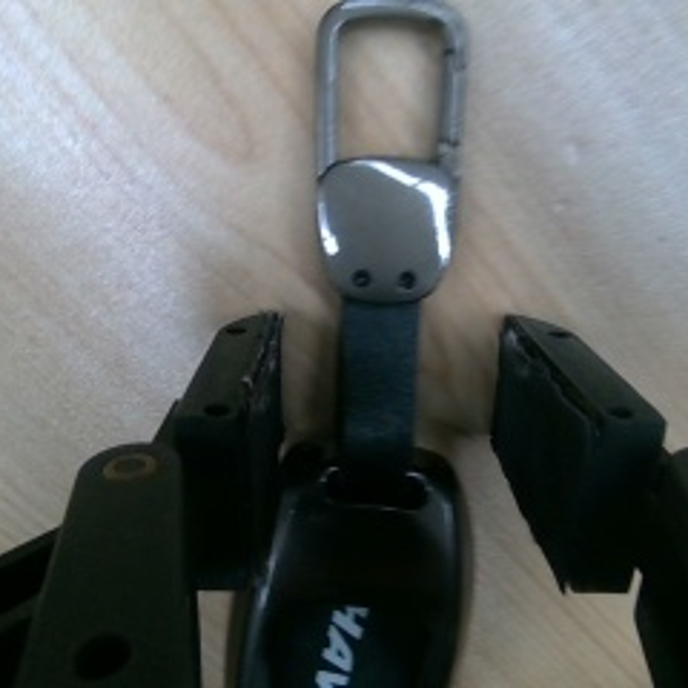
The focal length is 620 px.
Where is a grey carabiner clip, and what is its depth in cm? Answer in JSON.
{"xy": [385, 196], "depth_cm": 8.8}
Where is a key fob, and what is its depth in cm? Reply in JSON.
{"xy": [351, 612], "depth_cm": 8.2}
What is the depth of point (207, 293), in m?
0.103
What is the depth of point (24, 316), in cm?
10.4
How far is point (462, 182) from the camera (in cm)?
9.7
